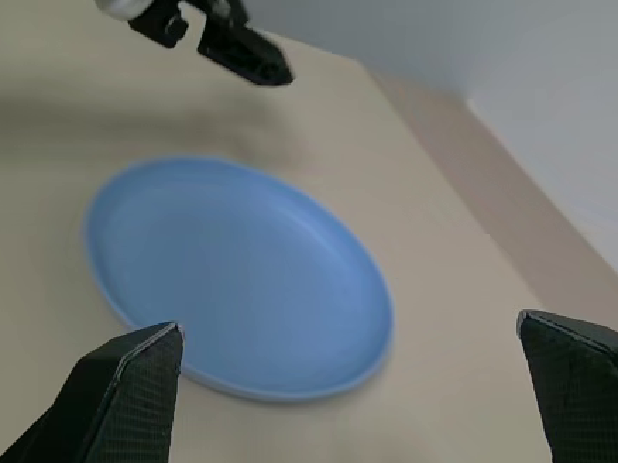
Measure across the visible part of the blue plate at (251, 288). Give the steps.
Physical span: about 18.8 cm
Edge pixels: (120, 175), (360, 381)
Span in the image = sqrt((360 - 120)^2 + (381 - 175)^2) = 316 px
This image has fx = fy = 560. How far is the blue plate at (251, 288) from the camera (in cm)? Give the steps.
Distance from the camera = focal length * physical span / span in the image = 560 * 18.8 / 316 = 33.3 cm
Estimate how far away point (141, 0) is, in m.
0.318
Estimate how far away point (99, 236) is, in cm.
30.0
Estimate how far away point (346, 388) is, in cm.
30.7
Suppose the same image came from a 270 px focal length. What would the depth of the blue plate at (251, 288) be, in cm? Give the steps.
Distance from the camera = focal length * physical span / span in the image = 270 * 18.8 / 316 = 16.1 cm
